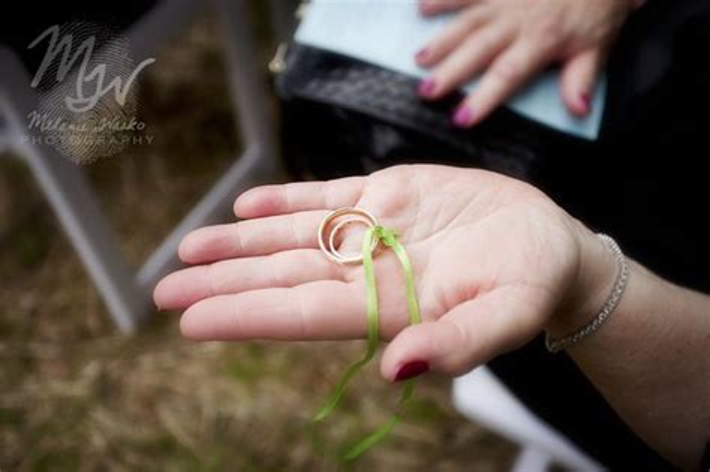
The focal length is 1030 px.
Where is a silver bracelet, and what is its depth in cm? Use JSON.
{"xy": [607, 304], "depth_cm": 41.1}
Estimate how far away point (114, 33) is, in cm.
58.7
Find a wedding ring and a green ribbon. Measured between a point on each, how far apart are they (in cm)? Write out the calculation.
Wedding ring: pixel (336, 227), depth ≈ 42.8 cm
Green ribbon: pixel (373, 339), depth ≈ 38.9 cm
Difference across the image ≈ 4.5 cm
Depth difference = 42.8 − 38.9 = 3.9 cm
Total distance = √(difference across the image² + depth difference²) = √(4.5² + 3.9²) = 6.0 cm
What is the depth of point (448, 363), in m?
0.358
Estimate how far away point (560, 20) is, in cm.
49.7
